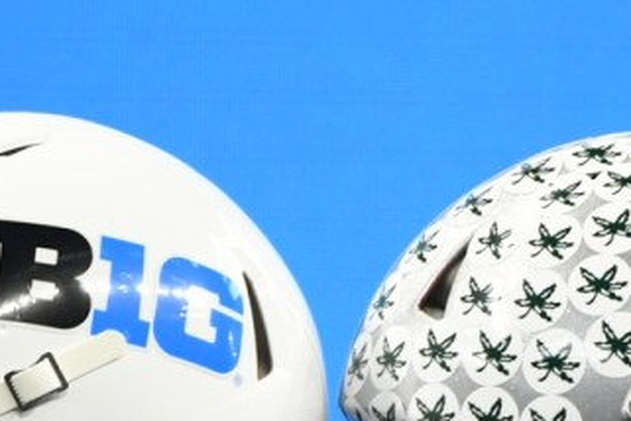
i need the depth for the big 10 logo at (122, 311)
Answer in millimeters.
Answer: Around 1312 mm
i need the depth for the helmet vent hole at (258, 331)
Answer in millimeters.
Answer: Around 1374 mm
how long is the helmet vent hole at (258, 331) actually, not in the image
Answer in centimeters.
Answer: Around 4.9 cm
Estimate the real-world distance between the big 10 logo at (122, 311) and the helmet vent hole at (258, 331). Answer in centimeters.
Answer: Around 8.7 cm
